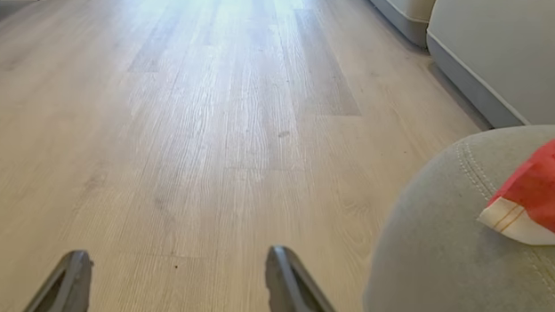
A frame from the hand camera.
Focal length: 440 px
* **depth offset the surface at <4, 182> relative to the surface at <152, 247>:** 5.0 inches
* **depth offset the surface at <398, 68> relative to the surface at <239, 126>:** 18.1 inches
* **depth offset the surface at <290, 17> relative to the surface at <76, 135>:** 44.2 inches
* **the surface at <194, 297> distance from viewpoint:** 27.0 inches
* **point-to-point distance the surface at <152, 247>–the surface at <290, 17>:** 66.9 inches
* **direct distance the surface at <76, 135>–the surface at <239, 126>:** 17.4 inches
* **the surface at <398, 68> / the surface at <194, 297> distance:** 48.6 inches
